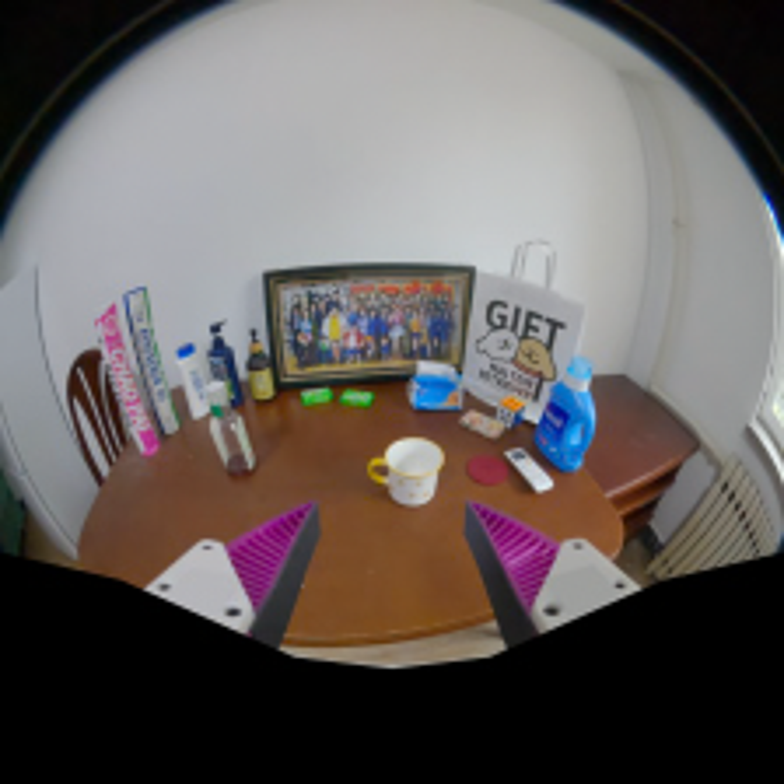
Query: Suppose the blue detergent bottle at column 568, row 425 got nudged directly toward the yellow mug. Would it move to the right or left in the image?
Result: left
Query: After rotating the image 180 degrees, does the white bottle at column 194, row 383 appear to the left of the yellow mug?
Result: no
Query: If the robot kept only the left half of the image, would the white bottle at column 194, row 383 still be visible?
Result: yes
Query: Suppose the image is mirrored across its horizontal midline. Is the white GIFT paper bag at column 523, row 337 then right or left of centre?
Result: right
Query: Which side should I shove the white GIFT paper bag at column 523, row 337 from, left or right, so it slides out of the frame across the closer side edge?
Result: left
